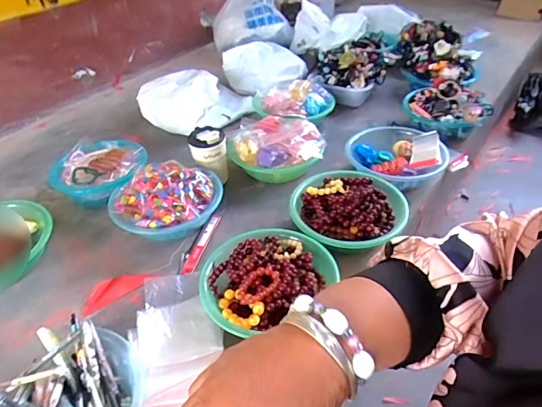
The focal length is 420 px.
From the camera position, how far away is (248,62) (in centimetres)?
139.6

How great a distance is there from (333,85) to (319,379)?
1.213 metres

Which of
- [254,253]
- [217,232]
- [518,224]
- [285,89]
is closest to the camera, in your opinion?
[518,224]

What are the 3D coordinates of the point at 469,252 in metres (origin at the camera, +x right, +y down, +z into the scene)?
(0.149, 0.037, 0.320)

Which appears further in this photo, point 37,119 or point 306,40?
point 306,40

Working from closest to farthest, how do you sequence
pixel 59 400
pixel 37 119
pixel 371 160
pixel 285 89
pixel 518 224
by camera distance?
pixel 518 224
pixel 59 400
pixel 371 160
pixel 285 89
pixel 37 119

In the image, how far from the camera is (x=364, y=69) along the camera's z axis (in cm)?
133.0

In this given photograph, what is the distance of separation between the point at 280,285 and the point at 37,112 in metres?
1.163

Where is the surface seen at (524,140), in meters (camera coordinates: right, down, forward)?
(0.910, -0.227, 1.522)

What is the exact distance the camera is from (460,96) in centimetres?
111.7

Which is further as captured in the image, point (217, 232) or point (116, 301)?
point (217, 232)

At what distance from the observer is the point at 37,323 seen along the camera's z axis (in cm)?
78.7

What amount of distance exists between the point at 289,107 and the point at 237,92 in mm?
370

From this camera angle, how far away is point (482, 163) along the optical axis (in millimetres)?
1429

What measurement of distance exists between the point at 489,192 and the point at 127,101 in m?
1.266

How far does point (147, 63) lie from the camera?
1741mm

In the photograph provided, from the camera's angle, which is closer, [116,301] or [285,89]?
[116,301]

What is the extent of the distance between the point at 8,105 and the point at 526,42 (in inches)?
77.10

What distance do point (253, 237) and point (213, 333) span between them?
213mm

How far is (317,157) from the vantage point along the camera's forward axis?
3.352 feet

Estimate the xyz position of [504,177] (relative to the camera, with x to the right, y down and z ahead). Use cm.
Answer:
(73.5, -8.1, 133.7)

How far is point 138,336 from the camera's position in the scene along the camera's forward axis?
701 millimetres

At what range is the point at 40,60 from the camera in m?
1.400
